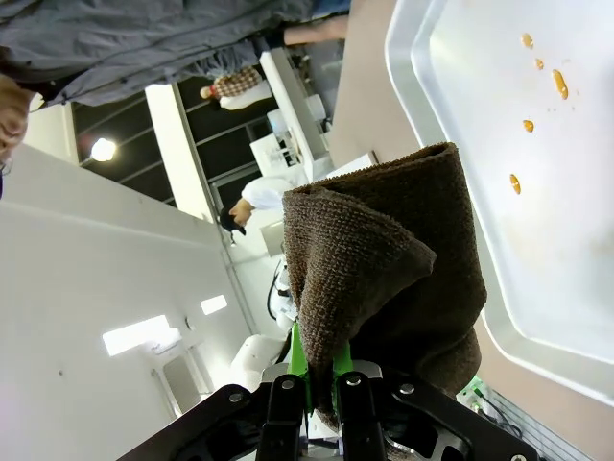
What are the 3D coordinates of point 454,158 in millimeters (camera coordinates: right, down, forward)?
(56, -30, 122)

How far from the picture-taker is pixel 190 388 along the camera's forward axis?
3.054 meters

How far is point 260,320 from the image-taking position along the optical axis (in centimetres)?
582.0

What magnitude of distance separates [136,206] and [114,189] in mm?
467

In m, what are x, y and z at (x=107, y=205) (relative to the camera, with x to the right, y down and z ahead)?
(-1.912, -0.311, 2.977)

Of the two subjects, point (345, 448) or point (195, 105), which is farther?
point (195, 105)

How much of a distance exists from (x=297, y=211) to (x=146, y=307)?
3294 mm

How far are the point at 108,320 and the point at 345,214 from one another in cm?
275.9

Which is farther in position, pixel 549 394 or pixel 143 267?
pixel 143 267

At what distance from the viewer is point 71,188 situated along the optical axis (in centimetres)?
241.0

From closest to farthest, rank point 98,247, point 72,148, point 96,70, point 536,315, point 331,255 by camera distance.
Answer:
point 331,255
point 536,315
point 96,70
point 98,247
point 72,148

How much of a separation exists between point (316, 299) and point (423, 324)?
0.168ft

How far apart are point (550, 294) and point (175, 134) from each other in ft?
22.639

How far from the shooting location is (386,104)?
48.3 centimetres

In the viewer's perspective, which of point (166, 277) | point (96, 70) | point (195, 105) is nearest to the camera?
point (96, 70)

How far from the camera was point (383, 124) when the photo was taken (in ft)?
1.756

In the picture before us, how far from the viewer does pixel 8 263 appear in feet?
4.825

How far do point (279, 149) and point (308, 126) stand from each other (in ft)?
11.952

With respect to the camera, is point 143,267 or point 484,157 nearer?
point 484,157

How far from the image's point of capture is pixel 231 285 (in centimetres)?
592.7

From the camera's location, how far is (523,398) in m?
0.344

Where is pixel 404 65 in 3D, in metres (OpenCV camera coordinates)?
(0.107, -0.188, 0.342)

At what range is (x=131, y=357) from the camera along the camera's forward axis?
2.394 metres
